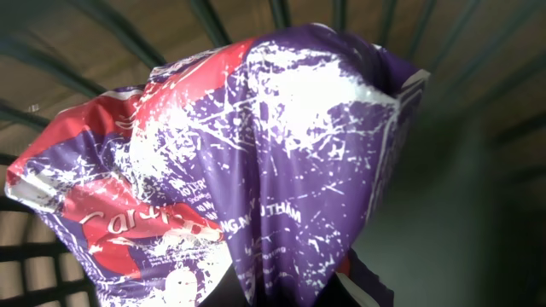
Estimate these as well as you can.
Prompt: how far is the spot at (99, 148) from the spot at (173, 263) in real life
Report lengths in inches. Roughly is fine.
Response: They're about 2 in apart.

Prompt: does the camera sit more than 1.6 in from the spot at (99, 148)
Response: yep

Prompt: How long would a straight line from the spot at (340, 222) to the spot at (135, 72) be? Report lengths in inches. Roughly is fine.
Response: Estimated: 5 in.

